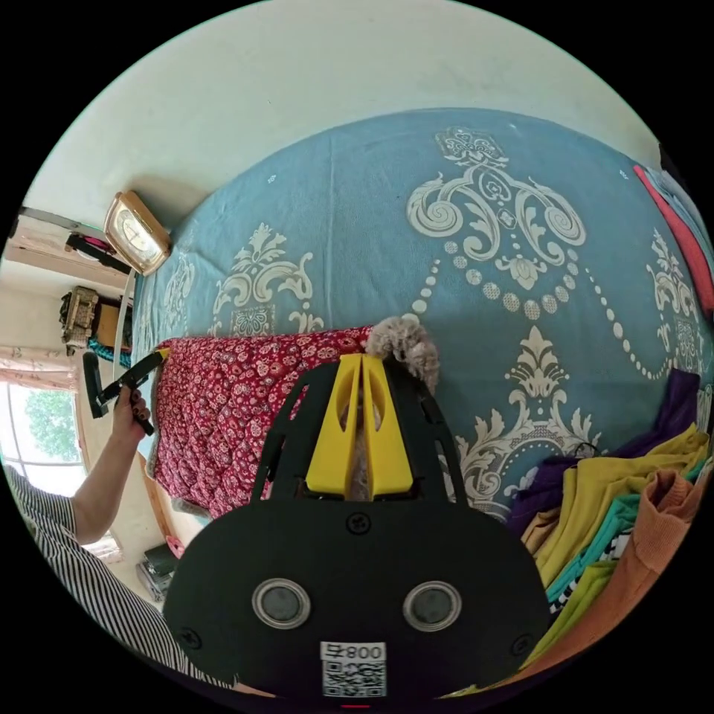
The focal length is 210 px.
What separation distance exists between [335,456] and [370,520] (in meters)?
0.026

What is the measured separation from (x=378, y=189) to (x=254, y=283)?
9.06 inches

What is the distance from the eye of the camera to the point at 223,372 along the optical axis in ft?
0.740

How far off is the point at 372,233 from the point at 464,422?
23.0 cm

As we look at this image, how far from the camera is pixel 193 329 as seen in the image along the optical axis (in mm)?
370

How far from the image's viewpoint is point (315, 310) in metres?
0.247

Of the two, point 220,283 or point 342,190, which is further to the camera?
point 220,283

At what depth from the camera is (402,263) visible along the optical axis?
0.686 feet

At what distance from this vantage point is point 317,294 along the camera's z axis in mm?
248

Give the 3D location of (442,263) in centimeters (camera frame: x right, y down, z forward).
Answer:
(9.0, -10.3, 19.3)

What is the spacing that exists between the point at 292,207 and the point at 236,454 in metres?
0.367

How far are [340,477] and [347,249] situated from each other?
0.810 feet

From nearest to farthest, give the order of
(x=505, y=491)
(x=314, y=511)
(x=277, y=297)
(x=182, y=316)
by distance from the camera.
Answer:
(x=314, y=511) < (x=505, y=491) < (x=277, y=297) < (x=182, y=316)

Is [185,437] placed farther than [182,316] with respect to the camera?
No

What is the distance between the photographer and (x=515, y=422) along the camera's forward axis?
0.511 ft

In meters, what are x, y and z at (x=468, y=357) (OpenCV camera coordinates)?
(0.105, -0.005, 0.179)

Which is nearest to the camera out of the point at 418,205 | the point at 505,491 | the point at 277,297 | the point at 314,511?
the point at 314,511

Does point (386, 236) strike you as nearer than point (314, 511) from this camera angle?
No

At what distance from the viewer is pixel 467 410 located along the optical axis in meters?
0.175

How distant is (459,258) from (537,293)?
0.089 m

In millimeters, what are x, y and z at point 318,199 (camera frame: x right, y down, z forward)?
(-56, -247, 259)

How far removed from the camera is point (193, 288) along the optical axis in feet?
1.265

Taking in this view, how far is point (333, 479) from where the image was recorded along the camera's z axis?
0.061 metres
